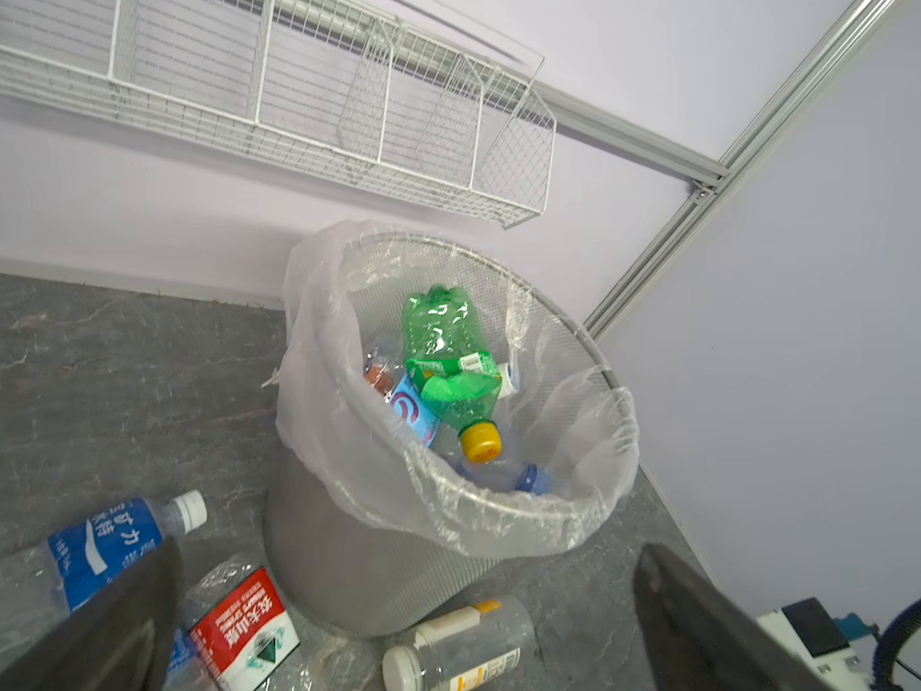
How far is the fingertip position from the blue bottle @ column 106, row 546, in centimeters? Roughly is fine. 37 centimeters.
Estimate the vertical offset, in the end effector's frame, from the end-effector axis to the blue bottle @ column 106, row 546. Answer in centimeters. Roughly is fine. Down 22 centimeters.
